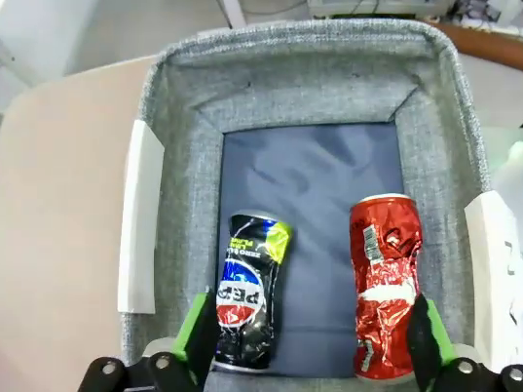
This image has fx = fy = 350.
The span of the crushed red can near (384, 284) from edge to edge is forty-four millimetres.
In this image, the depth of the Pepsi can near (249, 289) is roughly two hundred forty-three millimetres.
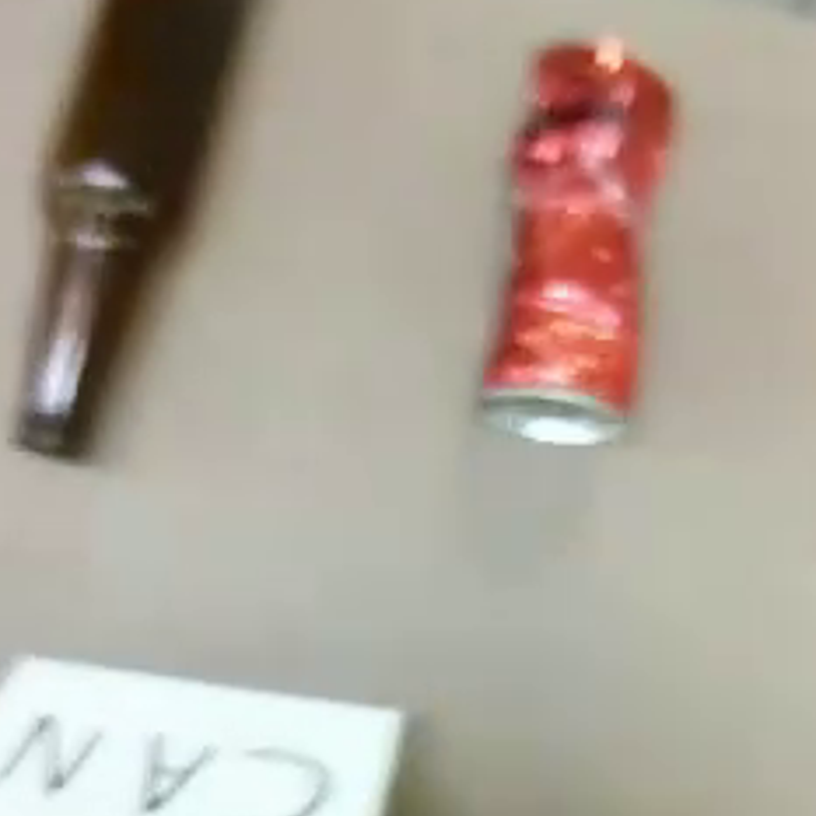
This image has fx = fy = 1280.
In this image, the depth of the crushed red can is roughly three hundred ninety-two millimetres.
